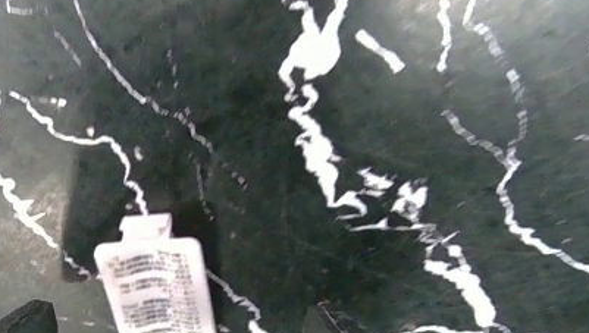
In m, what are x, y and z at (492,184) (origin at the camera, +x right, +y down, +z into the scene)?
(0.042, 0.004, 0.142)

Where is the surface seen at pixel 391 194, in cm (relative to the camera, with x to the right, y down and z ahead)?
(2.1, 0.6, 14.2)

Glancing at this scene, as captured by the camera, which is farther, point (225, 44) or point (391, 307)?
point (391, 307)

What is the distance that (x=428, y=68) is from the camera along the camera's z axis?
13.0cm

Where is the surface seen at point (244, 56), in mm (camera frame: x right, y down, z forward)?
(-10, -21, 127)

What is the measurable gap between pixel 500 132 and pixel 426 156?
0.049 feet

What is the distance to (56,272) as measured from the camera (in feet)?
0.486

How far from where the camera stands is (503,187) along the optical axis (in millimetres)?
143

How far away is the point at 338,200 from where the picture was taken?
14.3 cm

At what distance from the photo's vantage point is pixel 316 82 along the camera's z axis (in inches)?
5.11

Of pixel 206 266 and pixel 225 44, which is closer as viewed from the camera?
pixel 225 44

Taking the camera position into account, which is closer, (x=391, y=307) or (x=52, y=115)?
(x=52, y=115)

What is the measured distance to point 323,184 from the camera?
5.52 inches

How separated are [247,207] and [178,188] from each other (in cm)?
1.6

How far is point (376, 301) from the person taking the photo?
156 millimetres

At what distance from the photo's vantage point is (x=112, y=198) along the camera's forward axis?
140mm

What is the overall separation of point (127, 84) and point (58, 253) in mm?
47

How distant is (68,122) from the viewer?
0.131 meters

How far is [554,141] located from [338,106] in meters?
0.045

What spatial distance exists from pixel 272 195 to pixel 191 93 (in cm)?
2.9

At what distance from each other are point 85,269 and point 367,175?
70mm
